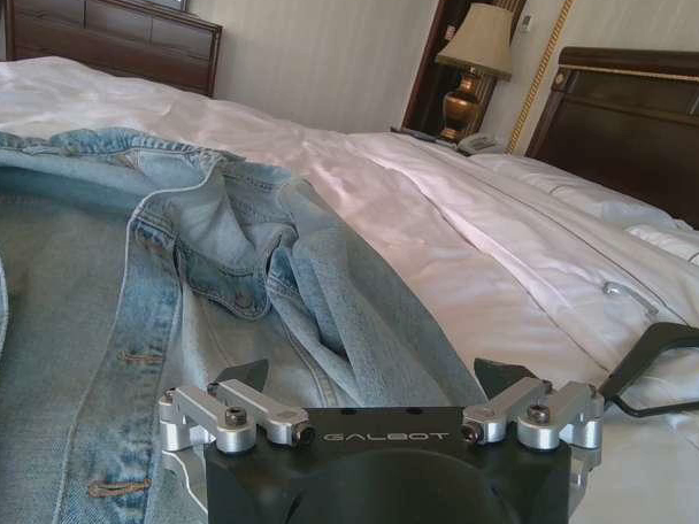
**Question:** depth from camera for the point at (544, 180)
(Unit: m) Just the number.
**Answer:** 1.658

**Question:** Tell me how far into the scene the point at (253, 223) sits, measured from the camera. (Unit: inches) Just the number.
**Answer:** 20.8

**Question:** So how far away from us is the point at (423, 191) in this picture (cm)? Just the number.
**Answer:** 105.8

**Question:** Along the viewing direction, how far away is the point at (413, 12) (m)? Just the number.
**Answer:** 3.566

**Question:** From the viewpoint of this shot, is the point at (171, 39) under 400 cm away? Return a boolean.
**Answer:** True

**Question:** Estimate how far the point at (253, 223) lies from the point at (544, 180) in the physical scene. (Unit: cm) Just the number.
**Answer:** 142.2

